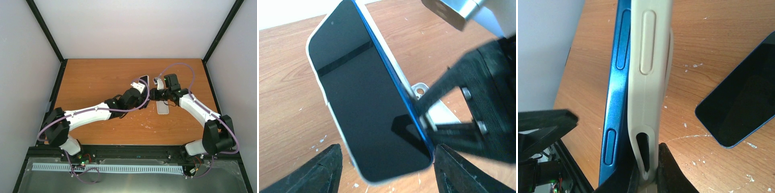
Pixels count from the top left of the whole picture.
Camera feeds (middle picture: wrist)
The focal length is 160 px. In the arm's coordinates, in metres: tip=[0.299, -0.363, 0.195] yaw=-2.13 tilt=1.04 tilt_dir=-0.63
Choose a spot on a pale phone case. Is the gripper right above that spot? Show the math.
Pale phone case: pixel (390, 60)
Spot straight below the gripper: (383, 166)
Gap right in the picture ≈ 0.001 m
Gap up in the picture ≈ 0.067 m
Picture right, in the arm's axes = (cos(yaw), sin(yaw)) = (cos(-2.13), sin(-2.13)) = (-0.531, -0.848)
Picture up, in the arm's axes = (-sin(yaw), cos(yaw)) = (0.848, -0.531)
Move = gap right × picture right + gap up × picture up = 0.001 × (-0.531, -0.848) + 0.067 × (0.848, -0.531) = (0.056, -0.036) m
Target = tip + move = (0.299, -0.363) + (0.056, -0.036) = (0.355, -0.399) m
Distance to move = √(0.056² + (-0.036)²) = 0.067 m
Lined up (within 0.02 m)? 0.067 ≥ 0.02, so no
